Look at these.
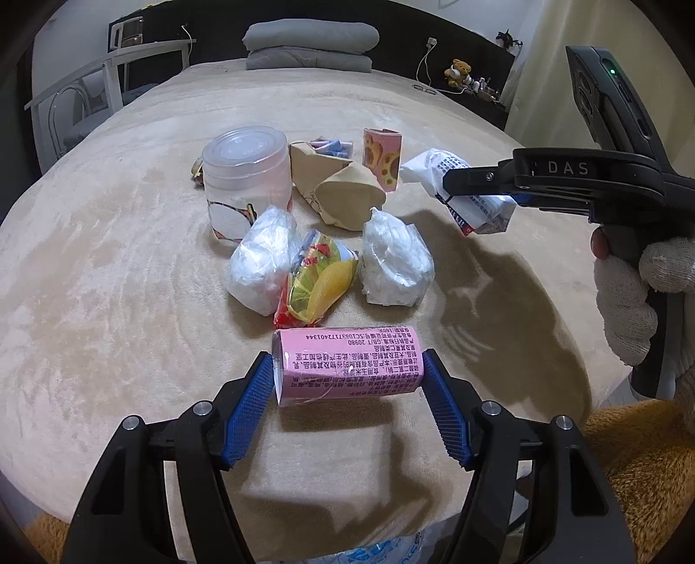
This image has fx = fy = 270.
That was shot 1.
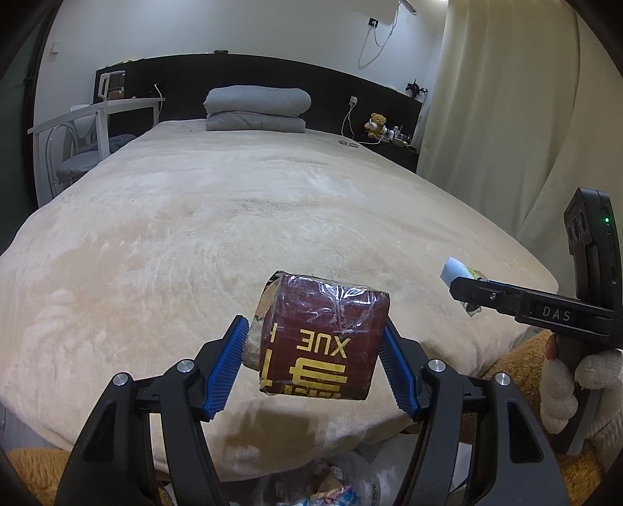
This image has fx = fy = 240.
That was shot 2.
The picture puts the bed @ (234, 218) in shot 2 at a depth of 36.5 cm.
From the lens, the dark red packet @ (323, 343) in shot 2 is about 9.7 cm away.
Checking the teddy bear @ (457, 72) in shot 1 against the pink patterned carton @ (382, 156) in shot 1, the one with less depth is the pink patterned carton.
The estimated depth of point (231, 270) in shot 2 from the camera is 27.8 cm.
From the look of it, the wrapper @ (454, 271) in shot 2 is 17.9 cm from the camera.
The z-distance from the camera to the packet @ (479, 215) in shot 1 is 16.0 cm.
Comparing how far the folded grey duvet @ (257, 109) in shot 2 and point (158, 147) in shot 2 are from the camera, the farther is the folded grey duvet @ (257, 109) in shot 2.
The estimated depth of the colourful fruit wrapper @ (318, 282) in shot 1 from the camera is 14.3 cm.
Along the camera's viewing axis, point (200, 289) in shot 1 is 16.3 cm out.
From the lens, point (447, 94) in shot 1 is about 141.5 cm away.
